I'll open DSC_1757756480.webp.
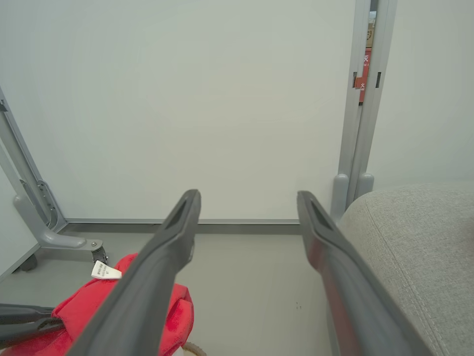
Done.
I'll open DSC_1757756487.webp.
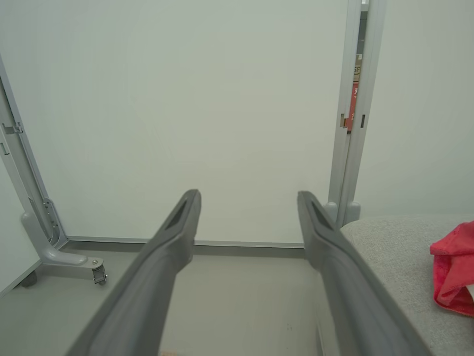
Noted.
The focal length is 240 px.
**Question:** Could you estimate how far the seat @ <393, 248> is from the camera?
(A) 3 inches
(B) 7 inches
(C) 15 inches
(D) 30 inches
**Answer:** C

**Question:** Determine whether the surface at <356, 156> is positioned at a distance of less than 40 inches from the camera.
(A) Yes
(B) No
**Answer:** A

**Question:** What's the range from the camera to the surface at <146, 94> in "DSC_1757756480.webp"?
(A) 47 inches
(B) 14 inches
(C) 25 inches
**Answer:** C

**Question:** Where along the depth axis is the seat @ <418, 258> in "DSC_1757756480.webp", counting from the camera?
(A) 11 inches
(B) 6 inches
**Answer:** A

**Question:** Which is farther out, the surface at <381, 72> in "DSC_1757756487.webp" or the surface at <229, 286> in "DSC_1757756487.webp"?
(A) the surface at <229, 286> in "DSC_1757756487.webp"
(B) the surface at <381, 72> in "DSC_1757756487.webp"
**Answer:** A

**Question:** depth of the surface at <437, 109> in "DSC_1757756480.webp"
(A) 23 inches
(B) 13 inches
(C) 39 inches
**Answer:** A

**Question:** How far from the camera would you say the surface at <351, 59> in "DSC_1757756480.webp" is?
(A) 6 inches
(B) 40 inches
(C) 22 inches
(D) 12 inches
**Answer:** C

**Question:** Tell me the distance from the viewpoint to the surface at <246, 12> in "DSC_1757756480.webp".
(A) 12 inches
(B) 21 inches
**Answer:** B

